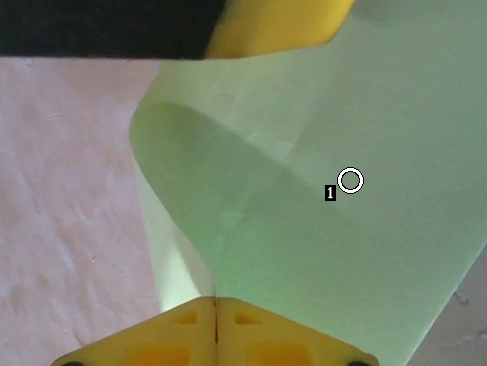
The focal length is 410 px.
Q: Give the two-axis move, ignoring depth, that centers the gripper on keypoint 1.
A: Right 33 millimeters, up 24 millimeters.
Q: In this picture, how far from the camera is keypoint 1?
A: 102 millimeters.
